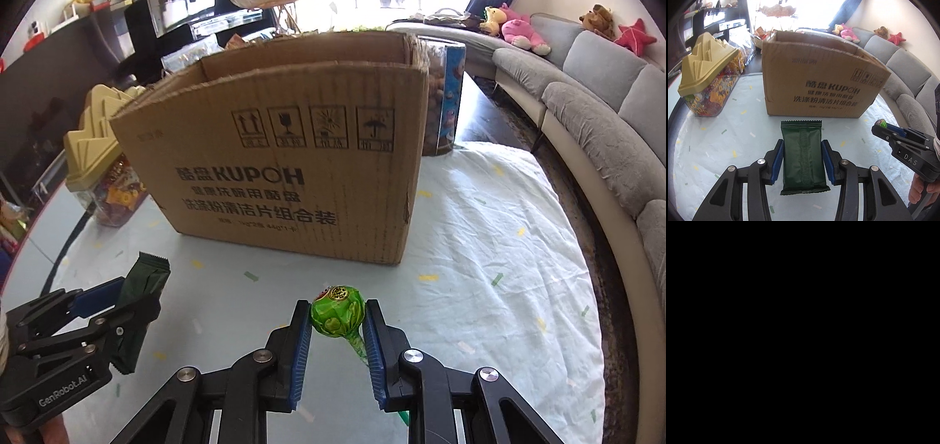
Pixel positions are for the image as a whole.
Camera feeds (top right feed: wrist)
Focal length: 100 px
(1) Kindly provide the distance between the dark green snack packet @ [803, 156] and the point at [835, 160].
Solution: 0.038 meters
(2) Work out how far the dark green snack packet @ [803, 156] is from the camera's viewpoint.
Solution: 0.104 meters
(3) I'd like the distance from the camera to the point at [789, 180].
Solution: 0.091 meters
(4) How much more remote from the camera is the point at [865, 36] than the point at [835, 160]?
Solution: 1.304 meters
